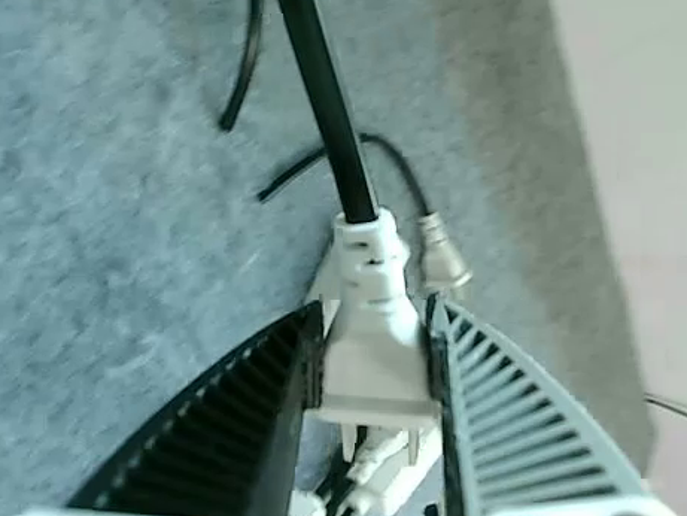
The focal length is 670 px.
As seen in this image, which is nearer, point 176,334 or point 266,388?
point 266,388

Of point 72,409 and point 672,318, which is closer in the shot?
point 72,409

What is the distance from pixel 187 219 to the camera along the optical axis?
246 millimetres

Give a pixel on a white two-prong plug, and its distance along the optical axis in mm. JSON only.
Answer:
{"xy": [376, 370], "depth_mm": 123}

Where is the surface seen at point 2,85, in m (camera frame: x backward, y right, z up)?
(-0.193, -0.095, 0.048)

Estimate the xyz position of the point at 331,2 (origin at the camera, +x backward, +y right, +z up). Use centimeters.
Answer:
(-28.2, -0.5, 10.8)

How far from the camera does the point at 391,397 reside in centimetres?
12.1

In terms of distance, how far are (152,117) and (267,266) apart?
7.8 centimetres

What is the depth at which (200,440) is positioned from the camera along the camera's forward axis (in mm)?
95

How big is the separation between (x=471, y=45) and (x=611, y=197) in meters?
0.200

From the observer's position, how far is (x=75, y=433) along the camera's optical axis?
0.744ft

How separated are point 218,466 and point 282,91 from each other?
202mm

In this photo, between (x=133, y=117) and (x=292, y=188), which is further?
(x=292, y=188)

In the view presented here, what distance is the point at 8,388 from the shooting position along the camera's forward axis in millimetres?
208

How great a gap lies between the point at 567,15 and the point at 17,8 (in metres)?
0.334

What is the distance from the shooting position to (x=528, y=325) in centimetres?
46.9

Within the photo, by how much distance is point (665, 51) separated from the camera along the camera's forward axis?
391mm

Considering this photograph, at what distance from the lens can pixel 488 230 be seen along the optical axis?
41.0 cm
